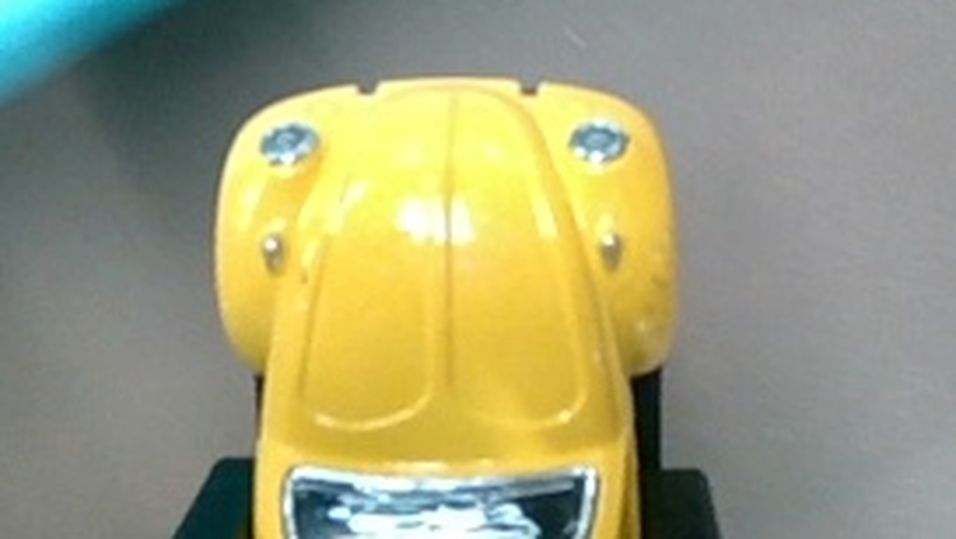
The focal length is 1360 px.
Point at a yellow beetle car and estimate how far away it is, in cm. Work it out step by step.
Pixel: (442, 253)
Edge pixels: (257, 491), (639, 491)
Apparent size = 639 - 257 = 382 px
True size ≈ 3.8 cm
Distance = focal length · true size / apparent size = 1360 · 3.8 / 382 = 13.5 cm
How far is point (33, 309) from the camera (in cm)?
28.7
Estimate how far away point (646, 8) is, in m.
0.286
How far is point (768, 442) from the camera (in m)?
0.292
